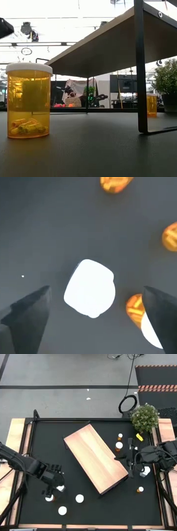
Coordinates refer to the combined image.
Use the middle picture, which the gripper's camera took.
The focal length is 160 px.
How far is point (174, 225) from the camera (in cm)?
19.1
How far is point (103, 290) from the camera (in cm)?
12.2
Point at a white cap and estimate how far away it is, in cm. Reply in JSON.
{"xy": [89, 288], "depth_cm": 12.0}
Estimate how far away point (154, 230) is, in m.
0.211
